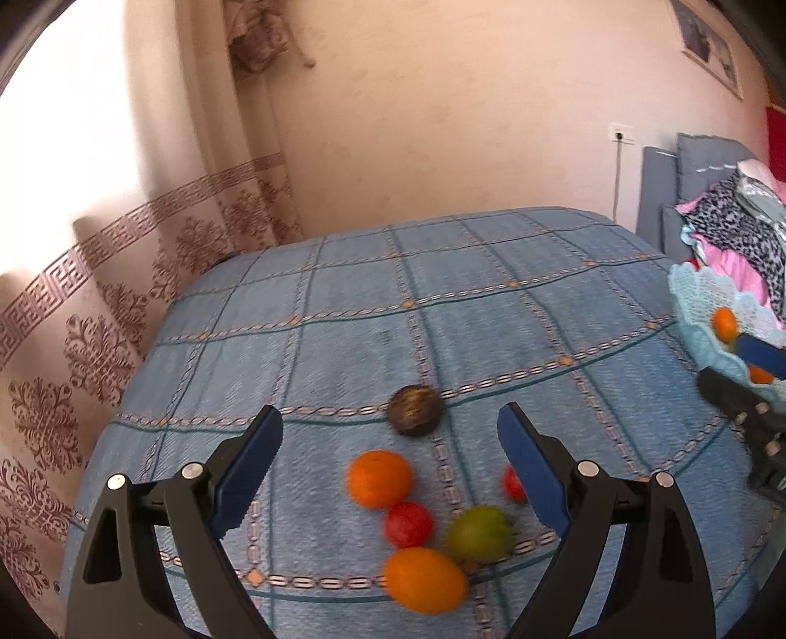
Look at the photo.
Input: the dark brown fruit broader than 10 cm
Write 1 for yes and 0 for no.
Output: 0
Input: Is it the green tomato or the blue checked bedspread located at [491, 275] that's closer to the camera?
Output: green tomato
